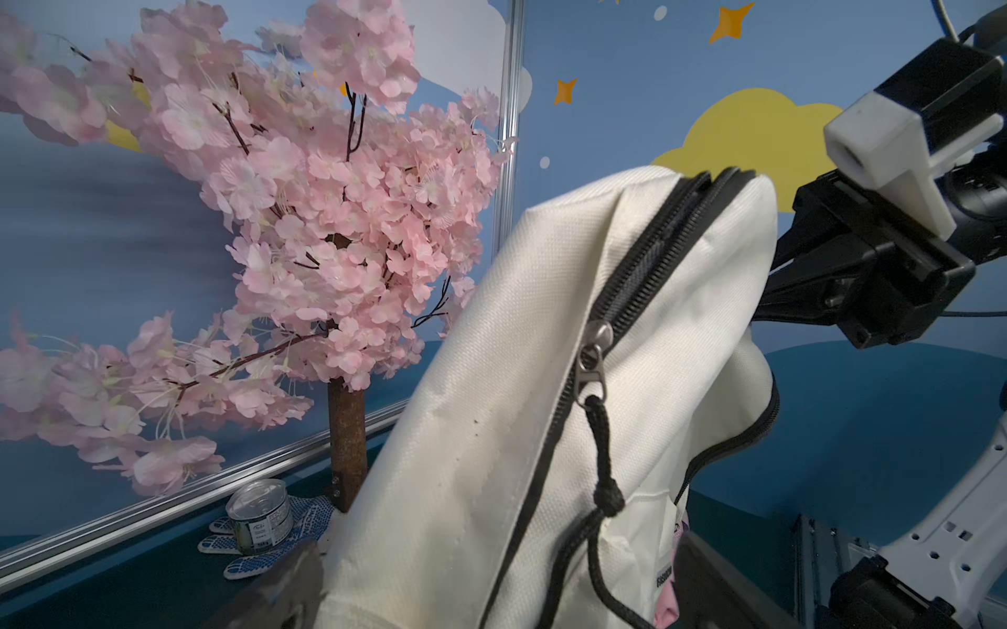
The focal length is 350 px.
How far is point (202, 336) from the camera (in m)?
0.284
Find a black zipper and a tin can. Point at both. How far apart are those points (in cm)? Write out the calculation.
Black zipper: at (700, 197), depth ≈ 13.5 cm
Tin can: at (260, 516), depth ≈ 45.5 cm
Offset in the image plane ≈ 47.2 cm
Depth offset = 45.5 − 13.5 = 32.0 cm
Distance = √(offset in the image plane² + depth offset²) = √(47.2² + 32.0²) = 57.0 cm
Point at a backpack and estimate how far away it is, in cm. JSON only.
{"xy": [645, 320], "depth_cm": 13.4}
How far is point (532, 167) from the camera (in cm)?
81.2
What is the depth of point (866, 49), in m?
0.484
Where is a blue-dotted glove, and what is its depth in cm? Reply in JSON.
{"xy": [309, 509], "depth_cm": 52.0}
